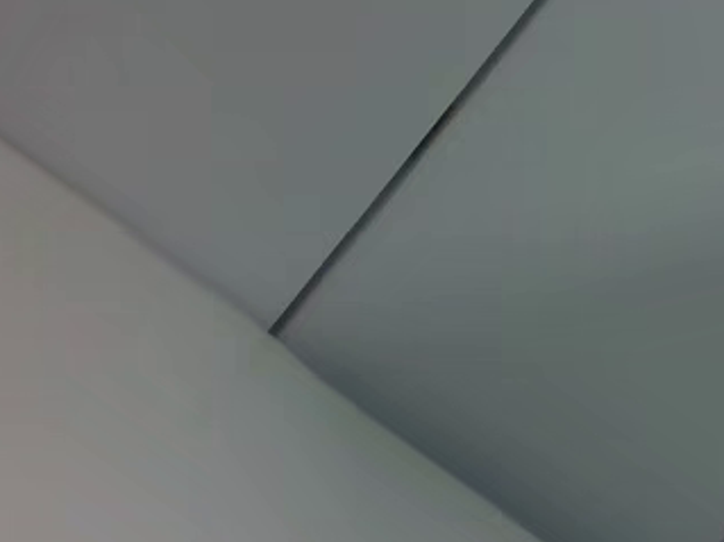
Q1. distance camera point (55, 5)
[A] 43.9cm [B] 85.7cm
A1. [B]

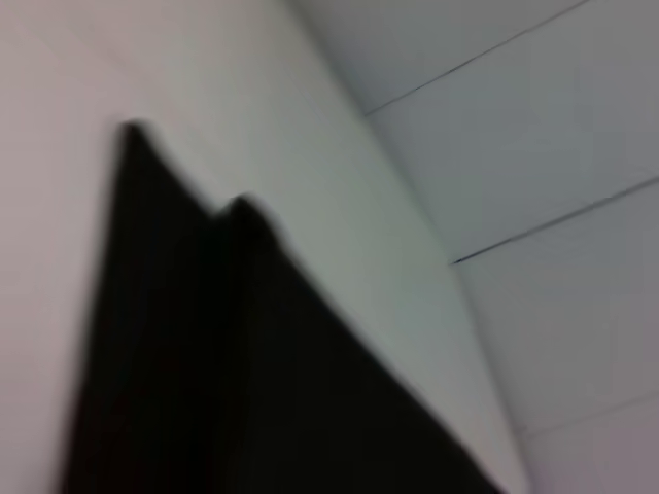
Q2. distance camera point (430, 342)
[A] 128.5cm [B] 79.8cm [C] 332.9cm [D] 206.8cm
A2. [B]

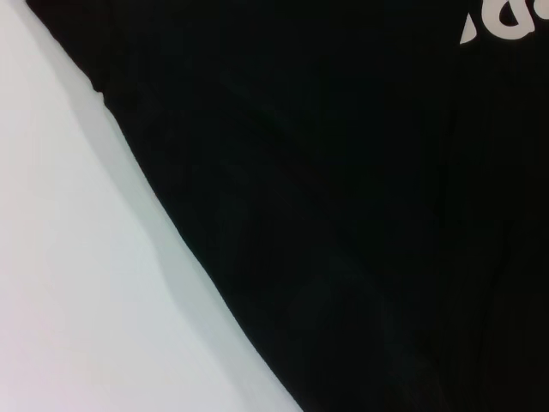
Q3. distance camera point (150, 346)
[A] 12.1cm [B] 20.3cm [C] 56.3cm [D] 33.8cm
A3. [B]

